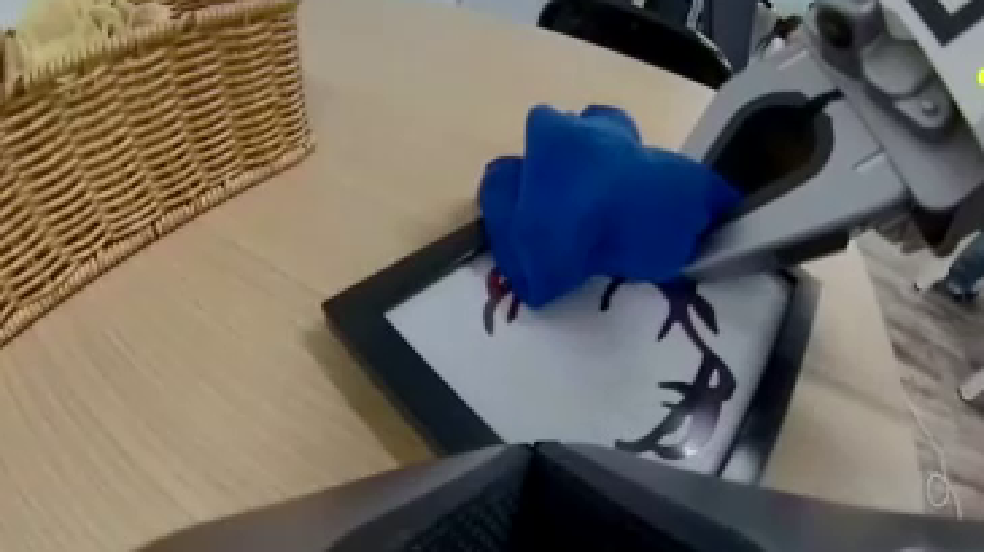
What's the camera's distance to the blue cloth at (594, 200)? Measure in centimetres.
about 13.9 centimetres

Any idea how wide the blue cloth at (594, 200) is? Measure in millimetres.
about 79 millimetres

